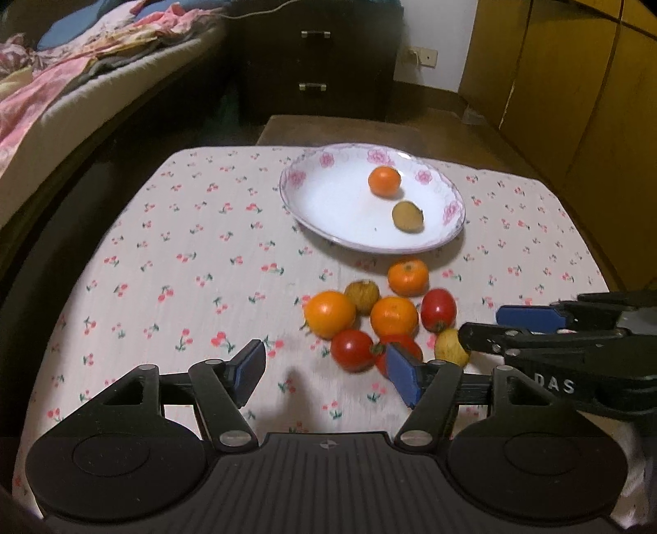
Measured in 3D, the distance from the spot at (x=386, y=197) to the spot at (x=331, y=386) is 21 cm.
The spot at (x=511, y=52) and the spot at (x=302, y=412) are 130 cm apart.
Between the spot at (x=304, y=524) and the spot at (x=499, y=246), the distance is 33 cm.
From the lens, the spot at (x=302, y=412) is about 18 cm away.
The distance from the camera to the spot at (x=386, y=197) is 32 cm.
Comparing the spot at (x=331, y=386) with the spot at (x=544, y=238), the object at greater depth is the spot at (x=544, y=238).
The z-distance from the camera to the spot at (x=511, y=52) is 76 cm.
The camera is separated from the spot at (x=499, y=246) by 30 cm.
